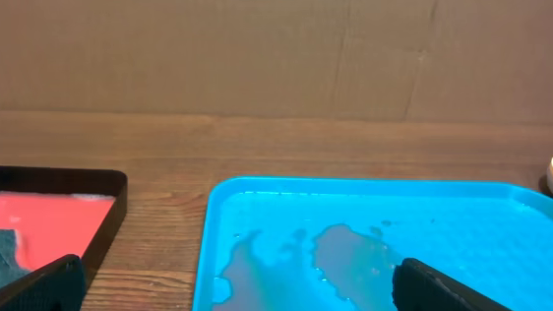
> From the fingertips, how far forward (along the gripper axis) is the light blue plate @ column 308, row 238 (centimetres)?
The light blue plate @ column 308, row 238 lies ahead of the gripper tips, along the gripper axis, by 19.3 centimetres.
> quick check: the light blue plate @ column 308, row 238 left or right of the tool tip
The light blue plate @ column 308, row 238 lies to the gripper's right.
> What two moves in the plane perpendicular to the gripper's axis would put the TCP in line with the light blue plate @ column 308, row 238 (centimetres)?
To center the light blue plate @ column 308, row 238 on the tool axis, the gripper moves 7.2 centimetres to the right and 15.0 centimetres down.
